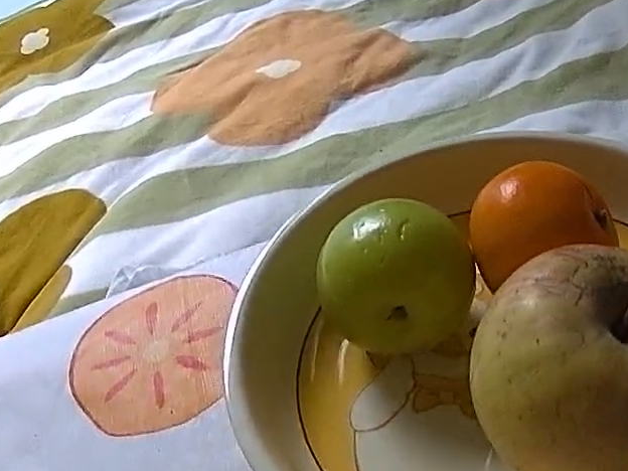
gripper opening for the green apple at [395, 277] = 5.3 cm
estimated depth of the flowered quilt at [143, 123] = 78.6 cm
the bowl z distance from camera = 24.7 cm
